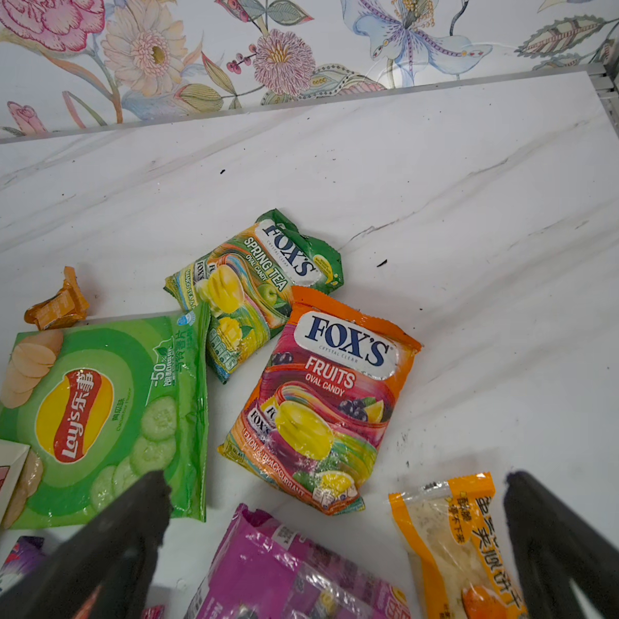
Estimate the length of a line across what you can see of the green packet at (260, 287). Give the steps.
True span ≈ 13.5 cm
Edge pixels: (211, 320), (326, 243)
Apparent span = sqrt((326 - 211)^2 + (320 - 243)^2) = 138 px
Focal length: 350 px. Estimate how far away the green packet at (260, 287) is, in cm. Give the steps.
Distance from the camera = focal length * true span / apparent span = 350 * 13.5 / 138 = 34.2 cm
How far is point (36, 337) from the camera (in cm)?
35.4
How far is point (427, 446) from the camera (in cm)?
28.9
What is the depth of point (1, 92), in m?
0.531
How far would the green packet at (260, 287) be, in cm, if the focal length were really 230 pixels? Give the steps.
Distance from the camera = focal length * true span / apparent span = 230 * 13.5 / 138 = 22.5 cm
